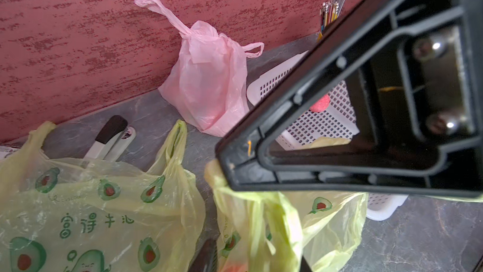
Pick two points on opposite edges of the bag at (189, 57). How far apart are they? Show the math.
Physical span ~ 19.5 cm
Edges: (170, 103), (205, 22)
Span in pixels = sqrt((205 - 170)**2 + (103 - 22)**2) = 88 px
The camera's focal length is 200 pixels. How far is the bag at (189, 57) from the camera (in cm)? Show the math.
Depth = focal length * physical span / span in pixels = 200 * 19.5 / 88 = 44.3 cm
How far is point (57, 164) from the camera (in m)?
0.375
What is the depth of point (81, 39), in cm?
40.7
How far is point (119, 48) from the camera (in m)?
0.458
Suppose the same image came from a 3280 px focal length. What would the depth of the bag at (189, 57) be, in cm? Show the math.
Depth = focal length * physical span / span in pixels = 3280 * 19.5 / 88 = 726.8 cm
